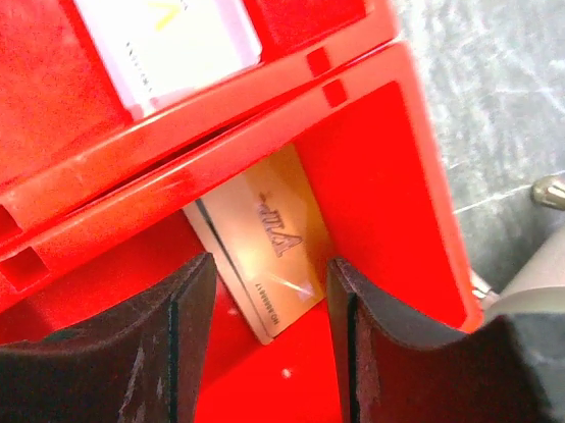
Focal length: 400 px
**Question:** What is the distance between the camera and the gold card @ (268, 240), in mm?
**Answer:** That's 193 millimeters.

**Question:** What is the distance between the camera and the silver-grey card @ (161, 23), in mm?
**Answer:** That's 146 millimeters.

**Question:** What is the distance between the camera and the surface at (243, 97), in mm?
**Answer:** That's 102 millimeters.

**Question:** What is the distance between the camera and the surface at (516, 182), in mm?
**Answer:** That's 309 millimeters.

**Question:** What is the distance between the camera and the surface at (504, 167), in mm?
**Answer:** That's 299 millimeters.

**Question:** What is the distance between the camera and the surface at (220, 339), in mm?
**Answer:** That's 188 millimeters.

